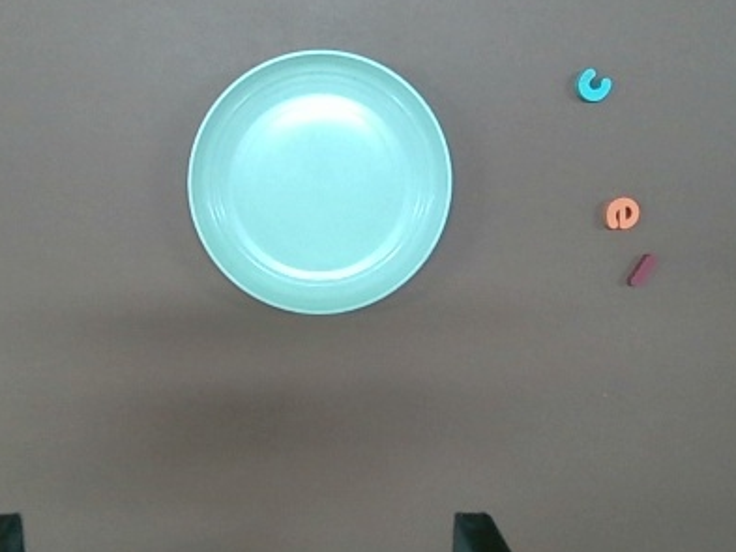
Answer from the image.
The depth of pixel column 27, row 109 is 52.8 cm.
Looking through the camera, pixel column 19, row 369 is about 56.2 cm away.
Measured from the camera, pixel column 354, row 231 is 56.5 cm away.
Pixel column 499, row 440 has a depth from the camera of 61.5 cm.
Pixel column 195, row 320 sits 57.1 cm from the camera.
